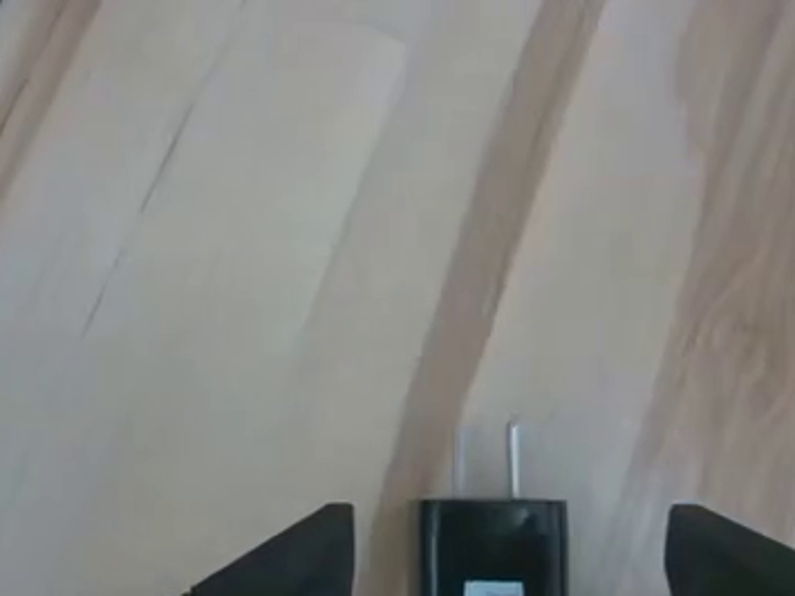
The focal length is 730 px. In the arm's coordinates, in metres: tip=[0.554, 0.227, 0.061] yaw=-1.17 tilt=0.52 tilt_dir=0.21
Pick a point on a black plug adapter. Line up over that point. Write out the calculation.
Black plug adapter: at (493, 592)
Where the gripper would land: (479, 525)
Gap right in the image ≈ 0.003 m
Gap up in the image ≈ -0.013 m
Image right, in the arm's axes = (cos(yaw), sin(yaw)) = (cos(-1.17), sin(-1.17)) = (0.390, -0.921)
Image up, in the arm's axes = (-sin(yaw), cos(yaw)) = (0.921, 0.390)
Move = gap right * image right + gap up * image up = 0.003 * (0.390, -0.921) + (-0.013) * (0.921, 0.390) = (-0.011, -0.008) m
New position = tip + move = (0.554, 0.227) + (-0.011, -0.008) = (0.543, 0.219) m
Distance to move = sqrt((-0.011)^2 + (-0.008)^2) = 0.014 m
Already lined up (within 0.02 m)? 0.014 < 0.02, so yes
